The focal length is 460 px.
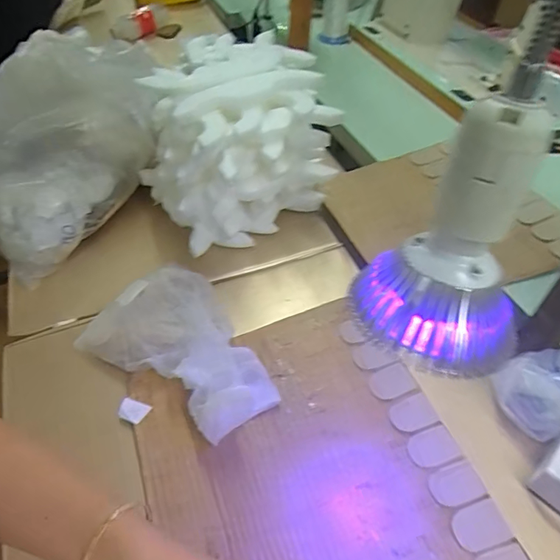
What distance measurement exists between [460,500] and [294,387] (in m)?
0.182

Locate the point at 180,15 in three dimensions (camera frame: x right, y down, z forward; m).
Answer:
(-0.229, -0.609, 1.032)

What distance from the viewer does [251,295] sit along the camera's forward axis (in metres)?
0.576

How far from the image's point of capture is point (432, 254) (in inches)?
9.06

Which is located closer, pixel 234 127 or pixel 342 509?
pixel 342 509

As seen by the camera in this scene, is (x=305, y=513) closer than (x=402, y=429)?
Yes

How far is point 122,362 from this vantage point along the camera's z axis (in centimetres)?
49.1

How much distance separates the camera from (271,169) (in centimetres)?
56.9

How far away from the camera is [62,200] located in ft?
1.878

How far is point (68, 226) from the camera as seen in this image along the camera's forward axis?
582mm

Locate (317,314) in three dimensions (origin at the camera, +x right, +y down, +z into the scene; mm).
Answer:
(45, 41, 543)

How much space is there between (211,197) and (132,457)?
30.4 centimetres

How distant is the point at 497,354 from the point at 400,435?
24.5 centimetres

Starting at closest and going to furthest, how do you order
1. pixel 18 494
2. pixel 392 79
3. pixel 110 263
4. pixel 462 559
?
1. pixel 18 494
2. pixel 462 559
3. pixel 110 263
4. pixel 392 79

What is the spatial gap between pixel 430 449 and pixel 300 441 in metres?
0.124

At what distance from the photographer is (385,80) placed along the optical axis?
967mm

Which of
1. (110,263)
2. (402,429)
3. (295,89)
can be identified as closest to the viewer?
(402,429)

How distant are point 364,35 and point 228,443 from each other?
2.770 ft

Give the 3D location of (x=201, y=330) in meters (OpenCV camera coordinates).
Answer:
(-0.082, 0.053, 0.477)

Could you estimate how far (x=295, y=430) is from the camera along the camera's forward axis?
17.94 inches

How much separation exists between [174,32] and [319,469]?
1027 mm

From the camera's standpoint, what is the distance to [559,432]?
17.22 inches

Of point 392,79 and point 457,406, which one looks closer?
point 457,406
